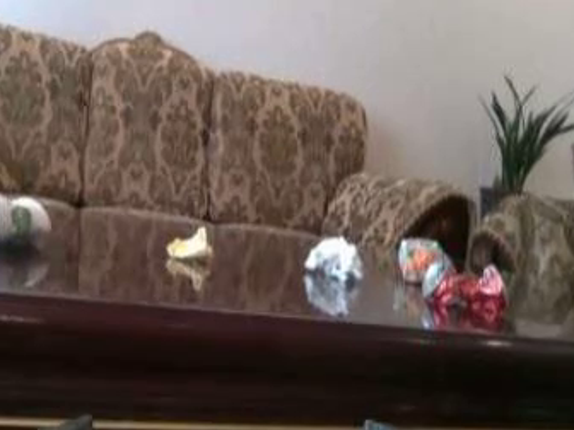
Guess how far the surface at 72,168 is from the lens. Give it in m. 2.156 meters
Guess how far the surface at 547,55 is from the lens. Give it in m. 3.467 meters
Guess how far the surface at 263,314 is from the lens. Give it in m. 0.598 meters
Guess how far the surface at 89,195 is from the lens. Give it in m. 2.143 meters
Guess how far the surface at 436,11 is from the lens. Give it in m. 3.174 meters
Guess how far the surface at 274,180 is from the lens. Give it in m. 2.481 meters
